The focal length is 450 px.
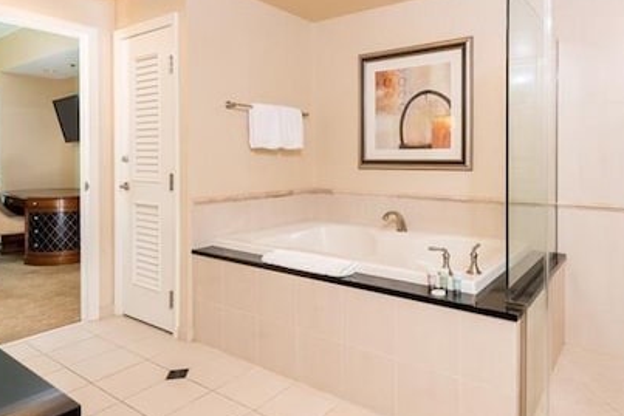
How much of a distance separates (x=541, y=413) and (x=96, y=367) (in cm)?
219

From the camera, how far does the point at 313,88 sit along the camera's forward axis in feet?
11.8

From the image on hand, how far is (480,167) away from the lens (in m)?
2.79

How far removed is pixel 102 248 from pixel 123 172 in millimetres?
542

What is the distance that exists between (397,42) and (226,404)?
2.47 m

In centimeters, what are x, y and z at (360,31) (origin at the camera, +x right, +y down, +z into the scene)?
(36, -130, 329)

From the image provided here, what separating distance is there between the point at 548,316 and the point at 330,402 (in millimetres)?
1057

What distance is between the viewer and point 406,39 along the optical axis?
3052mm

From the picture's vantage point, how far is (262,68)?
3.19 metres

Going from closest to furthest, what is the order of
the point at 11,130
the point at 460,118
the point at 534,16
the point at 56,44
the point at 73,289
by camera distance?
the point at 534,16 → the point at 460,118 → the point at 73,289 → the point at 56,44 → the point at 11,130

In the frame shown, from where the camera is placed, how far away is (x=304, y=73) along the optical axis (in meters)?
3.54

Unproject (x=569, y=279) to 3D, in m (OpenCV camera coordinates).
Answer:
(1.48, 0.41, 2.50)

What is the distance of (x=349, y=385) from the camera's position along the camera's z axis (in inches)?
82.6

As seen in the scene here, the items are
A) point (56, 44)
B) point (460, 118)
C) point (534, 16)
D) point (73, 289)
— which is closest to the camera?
point (534, 16)

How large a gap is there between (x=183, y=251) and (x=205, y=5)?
1507 mm

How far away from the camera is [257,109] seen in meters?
3.07

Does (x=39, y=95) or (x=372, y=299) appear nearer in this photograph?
(x=372, y=299)

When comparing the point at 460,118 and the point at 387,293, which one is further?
the point at 460,118

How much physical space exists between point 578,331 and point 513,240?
1.22 meters

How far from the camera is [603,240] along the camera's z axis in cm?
238

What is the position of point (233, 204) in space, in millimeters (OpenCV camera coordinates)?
(-505, -22, 3038)

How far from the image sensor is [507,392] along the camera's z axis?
163cm

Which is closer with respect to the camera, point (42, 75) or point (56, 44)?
point (56, 44)
